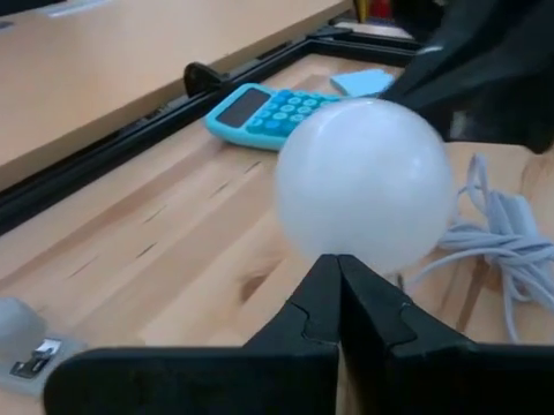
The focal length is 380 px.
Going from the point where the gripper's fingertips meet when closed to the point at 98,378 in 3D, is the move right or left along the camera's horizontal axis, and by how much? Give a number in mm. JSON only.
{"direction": "left", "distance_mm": 35}

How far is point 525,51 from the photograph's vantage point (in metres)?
0.14

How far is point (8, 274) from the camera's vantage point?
293 mm

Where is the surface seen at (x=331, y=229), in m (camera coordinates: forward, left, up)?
(0.115, -0.017, -0.007)

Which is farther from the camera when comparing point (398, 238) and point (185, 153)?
point (185, 153)

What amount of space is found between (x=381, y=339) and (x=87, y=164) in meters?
0.40

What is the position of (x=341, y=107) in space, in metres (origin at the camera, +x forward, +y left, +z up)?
(0.126, -0.022, 0.034)

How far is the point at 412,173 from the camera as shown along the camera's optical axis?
11.3 cm

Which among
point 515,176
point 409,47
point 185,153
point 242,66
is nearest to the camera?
point 515,176

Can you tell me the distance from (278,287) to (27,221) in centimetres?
24.2

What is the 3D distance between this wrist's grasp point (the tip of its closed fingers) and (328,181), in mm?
29

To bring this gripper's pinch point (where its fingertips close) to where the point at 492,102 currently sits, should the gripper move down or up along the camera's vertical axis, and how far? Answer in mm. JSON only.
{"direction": "up", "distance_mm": 65}

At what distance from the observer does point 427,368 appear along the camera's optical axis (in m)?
0.05

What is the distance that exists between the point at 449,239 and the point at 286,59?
0.45m

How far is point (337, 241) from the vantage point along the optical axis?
0.379 feet

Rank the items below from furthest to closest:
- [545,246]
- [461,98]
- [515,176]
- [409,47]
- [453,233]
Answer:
[409,47] → [515,176] → [453,233] → [545,246] → [461,98]

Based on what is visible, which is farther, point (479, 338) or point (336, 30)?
point (336, 30)

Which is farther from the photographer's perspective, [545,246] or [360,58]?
[360,58]

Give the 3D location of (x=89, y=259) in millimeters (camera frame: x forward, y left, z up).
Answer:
(301, 145, -41)

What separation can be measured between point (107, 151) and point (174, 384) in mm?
413

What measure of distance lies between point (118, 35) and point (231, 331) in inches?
29.42

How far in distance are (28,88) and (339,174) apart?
24.50 inches

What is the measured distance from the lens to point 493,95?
0.15m

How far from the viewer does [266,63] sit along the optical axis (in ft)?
1.83

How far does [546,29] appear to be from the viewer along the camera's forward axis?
0.447 ft

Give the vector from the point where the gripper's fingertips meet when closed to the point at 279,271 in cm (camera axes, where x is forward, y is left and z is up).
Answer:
(16.3, 1.6, -2.6)

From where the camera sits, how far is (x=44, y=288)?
280 mm
